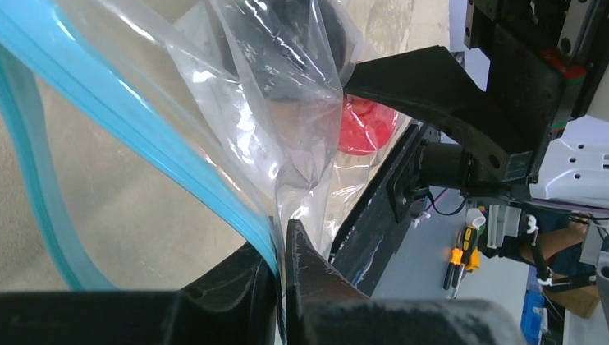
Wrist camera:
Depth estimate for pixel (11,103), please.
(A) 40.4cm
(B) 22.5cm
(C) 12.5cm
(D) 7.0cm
(C) 12.5cm
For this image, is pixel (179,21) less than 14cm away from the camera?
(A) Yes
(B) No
(B) No
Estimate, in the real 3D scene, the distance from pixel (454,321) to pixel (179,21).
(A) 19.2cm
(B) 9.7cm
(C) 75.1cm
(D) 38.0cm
(A) 19.2cm
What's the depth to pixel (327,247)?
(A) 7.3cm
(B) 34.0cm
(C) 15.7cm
(B) 34.0cm
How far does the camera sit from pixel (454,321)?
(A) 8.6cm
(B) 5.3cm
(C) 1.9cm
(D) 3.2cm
(D) 3.2cm
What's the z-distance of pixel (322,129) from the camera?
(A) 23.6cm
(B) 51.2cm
(A) 23.6cm
